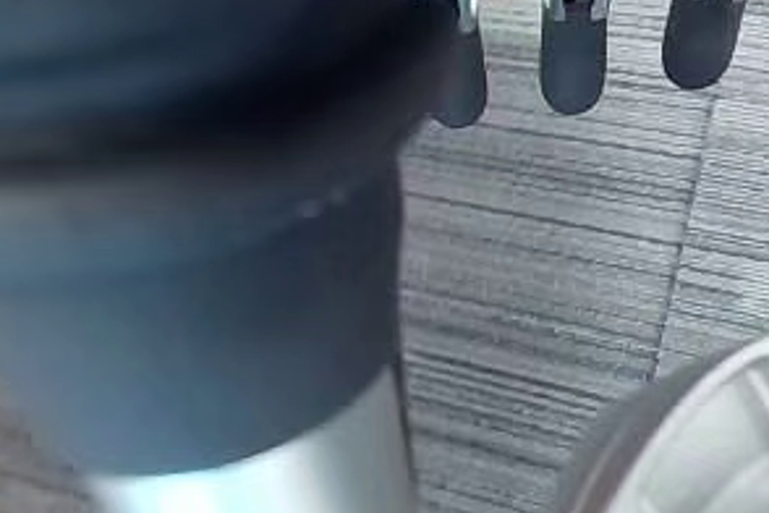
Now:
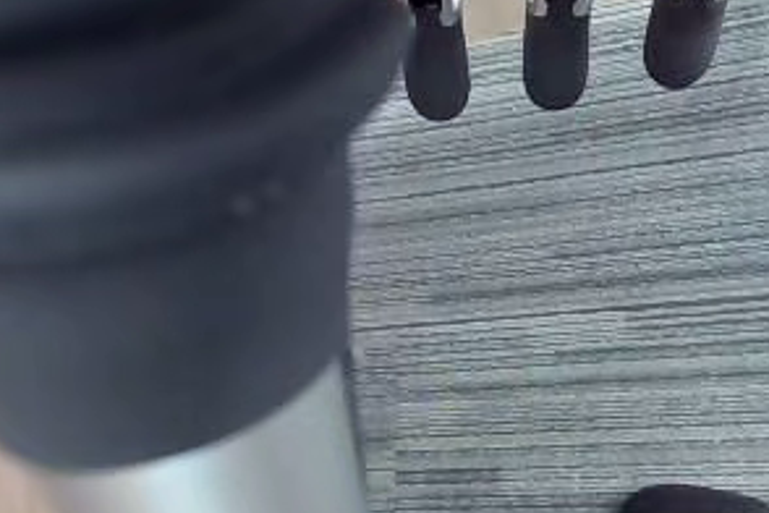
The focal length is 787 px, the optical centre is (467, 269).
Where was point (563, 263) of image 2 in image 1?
hidden
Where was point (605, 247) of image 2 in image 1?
hidden
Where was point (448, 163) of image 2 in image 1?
hidden
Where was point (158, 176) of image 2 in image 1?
on the gripper
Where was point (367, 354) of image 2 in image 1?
hidden
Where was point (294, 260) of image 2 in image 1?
on the gripper
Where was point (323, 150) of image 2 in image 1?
on the gripper
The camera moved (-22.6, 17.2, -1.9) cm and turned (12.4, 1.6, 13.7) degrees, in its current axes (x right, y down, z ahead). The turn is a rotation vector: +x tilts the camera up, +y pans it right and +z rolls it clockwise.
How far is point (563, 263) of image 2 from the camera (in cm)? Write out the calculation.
Same point in image 1: hidden, so can't triangulate
Estimated depth ≈ 60.7 cm
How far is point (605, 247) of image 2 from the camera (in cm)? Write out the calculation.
Same point in image 1: hidden, so can't triangulate
Estimated depth ≈ 59.9 cm
